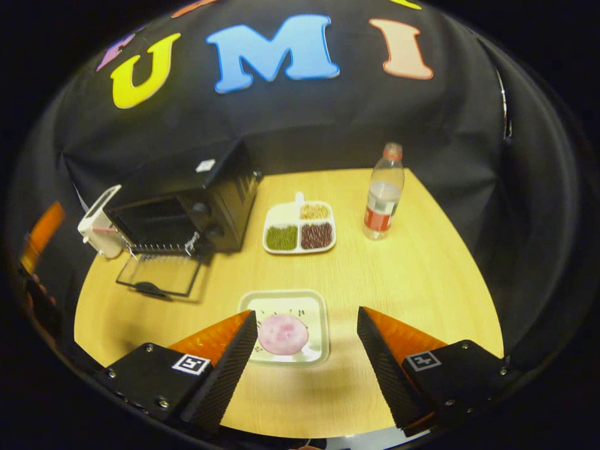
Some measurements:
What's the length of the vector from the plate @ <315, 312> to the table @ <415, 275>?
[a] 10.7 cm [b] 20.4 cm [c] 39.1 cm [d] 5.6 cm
[b] 20.4 cm
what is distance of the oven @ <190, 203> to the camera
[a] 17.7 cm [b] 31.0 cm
[b] 31.0 cm
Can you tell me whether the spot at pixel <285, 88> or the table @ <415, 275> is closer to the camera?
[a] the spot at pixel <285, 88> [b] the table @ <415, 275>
[b] the table @ <415, 275>
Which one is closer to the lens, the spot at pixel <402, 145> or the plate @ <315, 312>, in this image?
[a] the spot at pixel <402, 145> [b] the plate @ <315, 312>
[b] the plate @ <315, 312>
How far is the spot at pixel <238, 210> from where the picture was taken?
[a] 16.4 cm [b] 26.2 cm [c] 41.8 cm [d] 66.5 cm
[c] 41.8 cm
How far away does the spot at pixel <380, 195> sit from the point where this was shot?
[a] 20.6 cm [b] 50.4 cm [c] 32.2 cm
[c] 32.2 cm
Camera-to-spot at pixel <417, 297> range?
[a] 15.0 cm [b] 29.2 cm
[b] 29.2 cm
